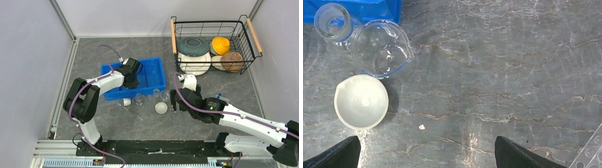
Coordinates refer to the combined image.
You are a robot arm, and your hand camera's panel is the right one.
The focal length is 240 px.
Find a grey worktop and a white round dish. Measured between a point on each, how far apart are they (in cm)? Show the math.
Grey worktop: at (491, 71), depth: about 29.6 cm
White round dish: at (361, 101), depth: about 28.8 cm
Offset across the image: about 16.3 cm
Depth offset = 29.6 - 28.8 = 0.8 cm
Distance = sqrt(offset across the image^2 + depth offset^2) = sqrt(16.3^2 + 0.8^2) = 16.3 cm
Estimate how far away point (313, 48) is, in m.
0.307
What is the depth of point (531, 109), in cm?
29.3
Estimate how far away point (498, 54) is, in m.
0.296
